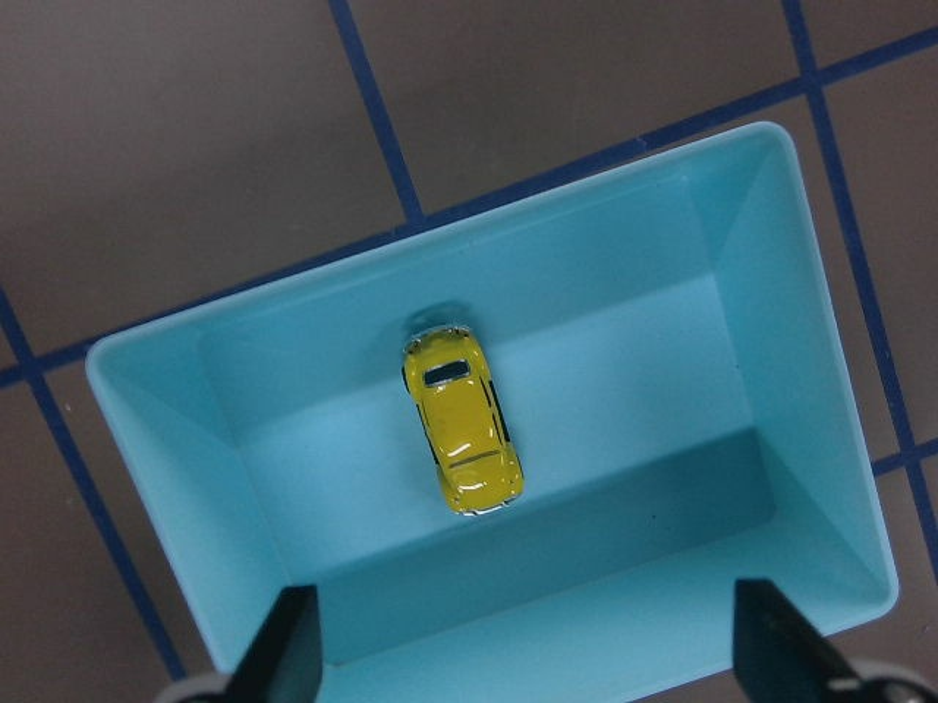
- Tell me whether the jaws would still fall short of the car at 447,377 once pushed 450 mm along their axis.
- no
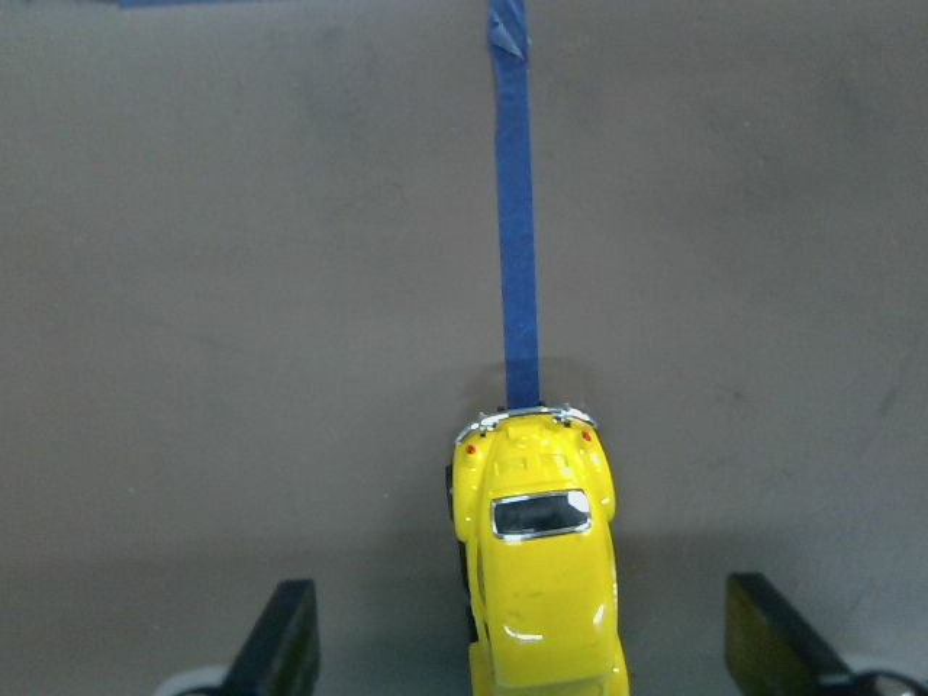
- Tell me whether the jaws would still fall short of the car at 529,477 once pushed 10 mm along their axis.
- yes
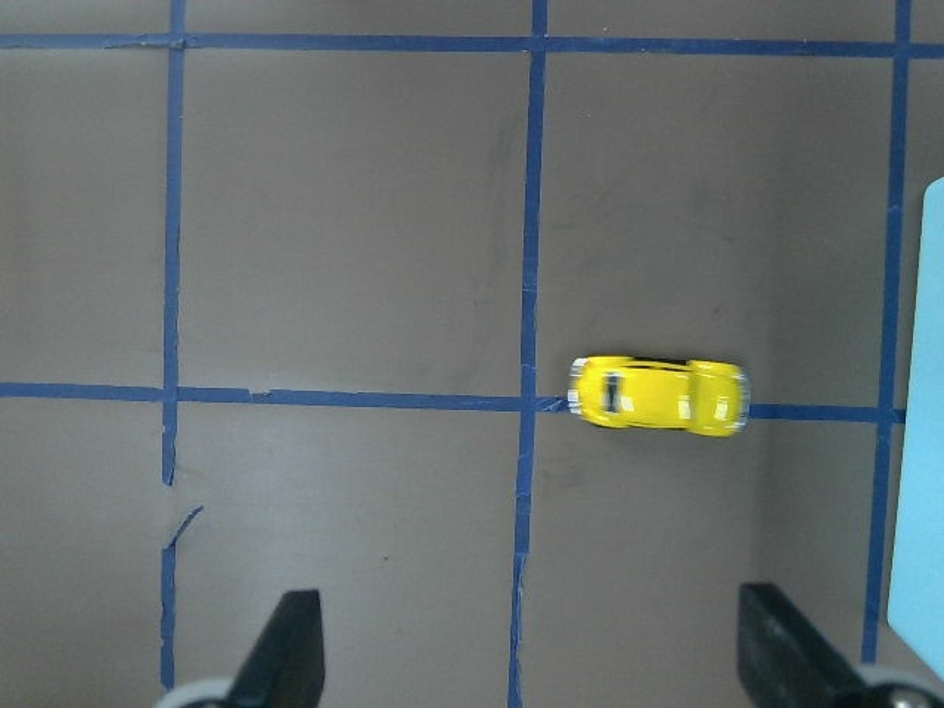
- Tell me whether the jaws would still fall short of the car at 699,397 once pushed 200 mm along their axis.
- yes
